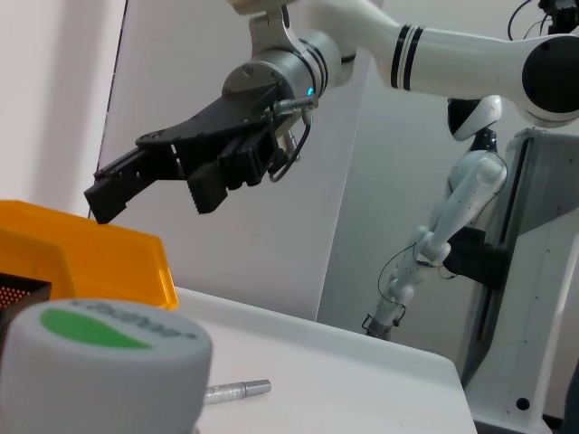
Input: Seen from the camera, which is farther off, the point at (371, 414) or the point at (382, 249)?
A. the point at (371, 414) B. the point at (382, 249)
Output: B. the point at (382, 249)
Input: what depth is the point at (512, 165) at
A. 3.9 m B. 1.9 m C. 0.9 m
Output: B. 1.9 m
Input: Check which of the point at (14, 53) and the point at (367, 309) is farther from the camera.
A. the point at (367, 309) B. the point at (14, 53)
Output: A. the point at (367, 309)
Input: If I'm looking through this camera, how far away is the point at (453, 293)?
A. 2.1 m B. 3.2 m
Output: A. 2.1 m
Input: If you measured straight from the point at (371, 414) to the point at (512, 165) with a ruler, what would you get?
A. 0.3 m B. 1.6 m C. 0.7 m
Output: B. 1.6 m
